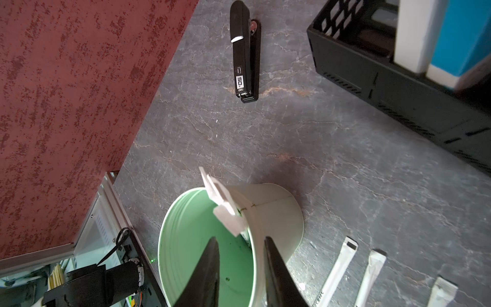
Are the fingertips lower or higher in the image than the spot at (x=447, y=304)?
higher

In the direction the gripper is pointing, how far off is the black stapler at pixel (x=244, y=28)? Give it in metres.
0.275

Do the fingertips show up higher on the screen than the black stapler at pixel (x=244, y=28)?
no

